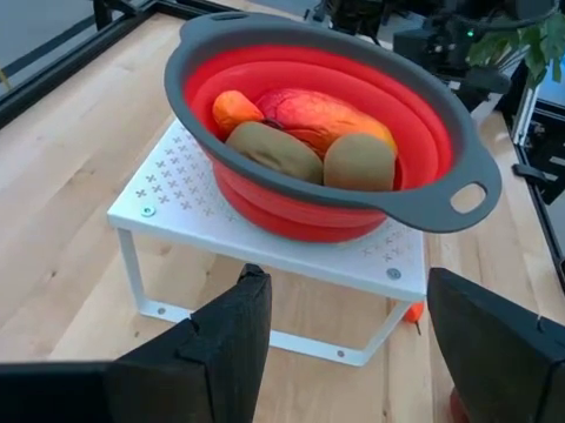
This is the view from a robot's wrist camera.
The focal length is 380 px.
the spot at pixel x=86, y=20 vs the spot at pixel x=15, y=73 nearer camera	the spot at pixel x=15, y=73
farther from camera (the spot at pixel x=22, y=115 vs the spot at pixel x=115, y=17)	the spot at pixel x=115, y=17
the spot at pixel x=384, y=94 / the spot at pixel x=391, y=253 distance	13.4 centimeters
distance between the spot at pixel x=486, y=172 and the spot at pixel x=22, y=115	54.6 centimeters
the spot at pixel x=384, y=94/the spot at pixel x=486, y=172 closer to camera	the spot at pixel x=486, y=172
